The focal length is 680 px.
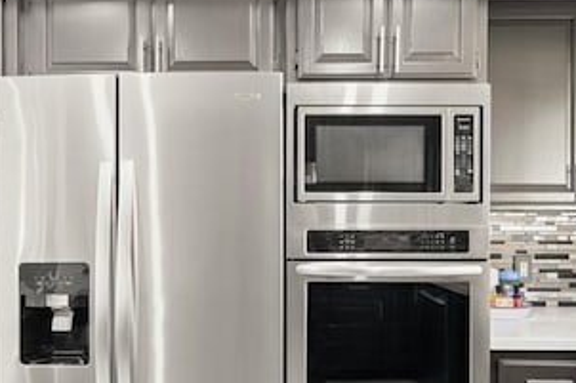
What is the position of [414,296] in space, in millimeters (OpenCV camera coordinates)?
(442, 369, 2398)

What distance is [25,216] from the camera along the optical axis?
221 centimetres

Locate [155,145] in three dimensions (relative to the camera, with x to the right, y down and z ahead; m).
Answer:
(-0.43, -0.15, 2.23)

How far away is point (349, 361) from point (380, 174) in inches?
26.4

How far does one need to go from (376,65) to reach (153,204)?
0.96 meters

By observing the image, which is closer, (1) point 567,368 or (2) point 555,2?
(1) point 567,368

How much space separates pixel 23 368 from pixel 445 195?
1.55 m

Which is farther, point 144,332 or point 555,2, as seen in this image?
point 555,2

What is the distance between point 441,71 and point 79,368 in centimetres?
163

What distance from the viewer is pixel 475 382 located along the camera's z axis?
7.86ft

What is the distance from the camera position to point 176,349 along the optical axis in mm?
2198

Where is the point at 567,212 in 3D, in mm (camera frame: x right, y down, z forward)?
(1272, 99, 3167)

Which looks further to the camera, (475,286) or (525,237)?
(525,237)

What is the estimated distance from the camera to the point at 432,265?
7.86 ft

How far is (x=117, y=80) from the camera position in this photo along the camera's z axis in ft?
7.35

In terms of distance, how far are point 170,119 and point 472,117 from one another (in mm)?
1053

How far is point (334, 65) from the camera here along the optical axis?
2.53 meters

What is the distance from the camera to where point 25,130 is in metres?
2.23

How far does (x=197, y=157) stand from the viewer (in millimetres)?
2238

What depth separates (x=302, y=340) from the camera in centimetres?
238

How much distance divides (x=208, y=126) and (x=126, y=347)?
77 cm
